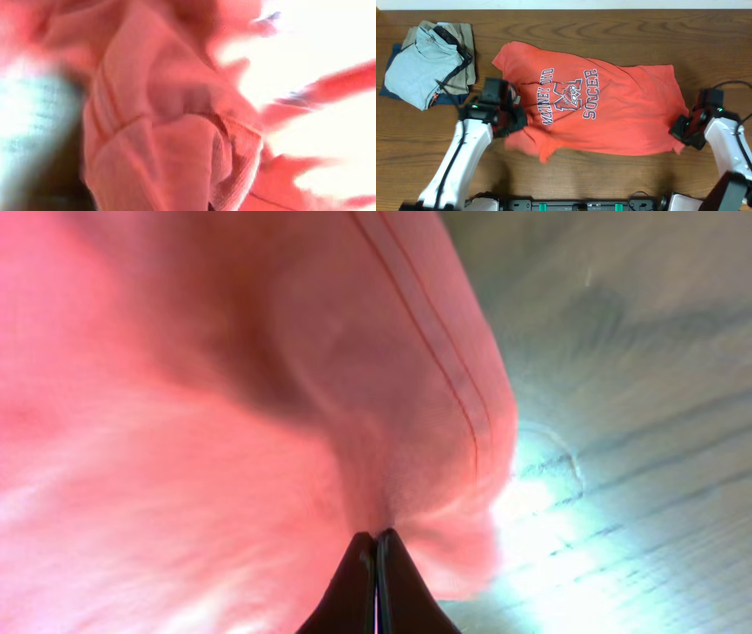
Operator: dist the surface at (90, 35) to the surface at (65, 201)? Answer in a sentence.
Robot: The direct distance between the surface at (90, 35) and the surface at (65, 201) works out to 10 cm.
Operator: dist the surface at (288, 169) to the surface at (28, 51)? Answer in a sentence.
Robot: The direct distance between the surface at (288, 169) and the surface at (28, 51) works out to 18 cm.
Operator: dist the surface at (158, 203) to the surface at (201, 202)? Answer in a sentence.
Robot: The direct distance between the surface at (158, 203) and the surface at (201, 202) works out to 1 cm.
Operator: Find the distance between the surface at (158, 203) and the camera. Answer in a sentence.
Robot: The camera sees the surface at (158, 203) at a depth of 8 cm.
Operator: How far does the camera sit from the surface at (293, 115)? Answer in a sentence.
Robot: Looking through the camera, the surface at (293, 115) is about 21 cm away.
Operator: So how much further back is the surface at (28, 51) than the surface at (201, 202), then? Answer in a sentence.
Robot: The offset in depth of the surface at (28, 51) relative to the surface at (201, 202) is 7 cm.
Operator: What depth does the camera see the surface at (90, 35) at? Answer in a sentence.
Robot: Seen from the camera, the surface at (90, 35) lies at a depth of 16 cm.
Operator: Which is closer to the camera if you compare the surface at (65, 201) and the surface at (288, 169)? Answer in a sentence.
Robot: The nearer to the camera, of the surface at (65, 201) and the surface at (288, 169), is the surface at (65, 201).
